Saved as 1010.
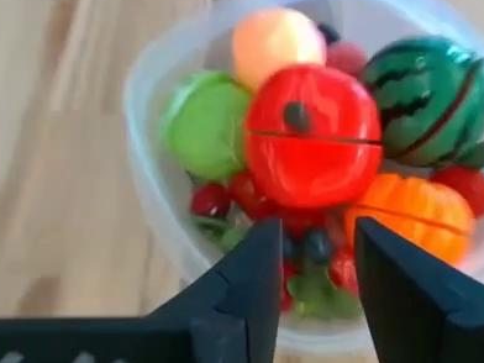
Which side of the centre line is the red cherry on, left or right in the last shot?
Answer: right
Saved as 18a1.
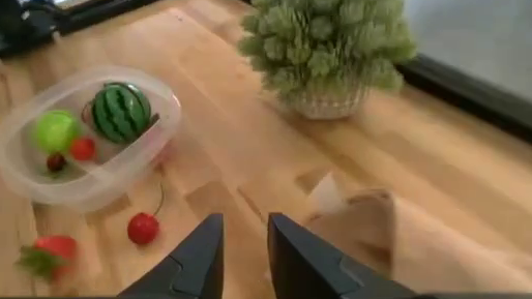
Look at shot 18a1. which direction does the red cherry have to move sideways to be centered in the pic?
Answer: right
